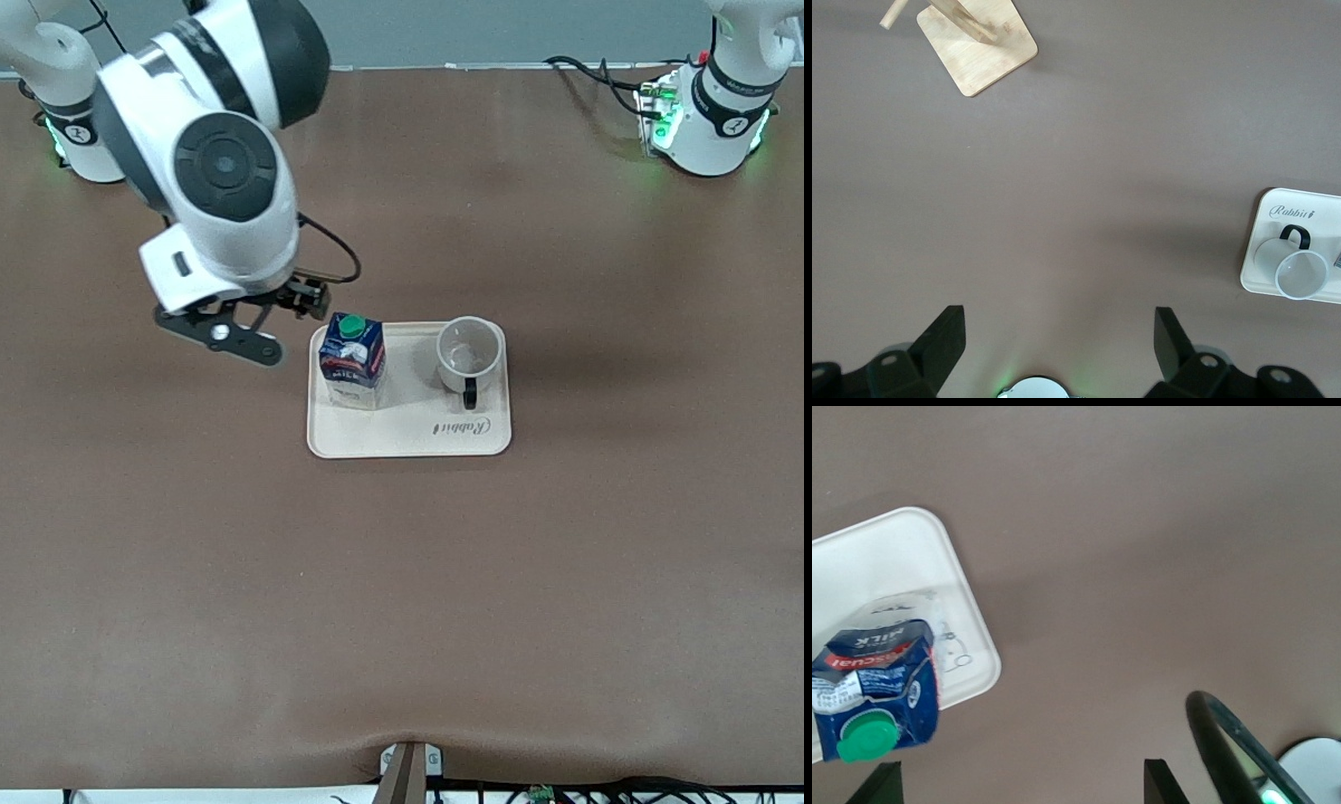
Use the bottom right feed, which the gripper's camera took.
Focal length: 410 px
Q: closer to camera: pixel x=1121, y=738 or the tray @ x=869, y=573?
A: tray @ x=869, y=573
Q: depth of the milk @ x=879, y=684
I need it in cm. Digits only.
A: 24.6
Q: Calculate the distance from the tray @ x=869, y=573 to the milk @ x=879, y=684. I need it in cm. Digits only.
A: 20.0
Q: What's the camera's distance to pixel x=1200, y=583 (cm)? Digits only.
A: 52.3
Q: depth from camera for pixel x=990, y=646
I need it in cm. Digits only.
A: 46.1
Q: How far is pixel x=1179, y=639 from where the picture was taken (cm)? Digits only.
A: 53.7
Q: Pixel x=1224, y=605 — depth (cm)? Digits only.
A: 54.2
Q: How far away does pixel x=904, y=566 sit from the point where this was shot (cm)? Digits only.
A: 41.2
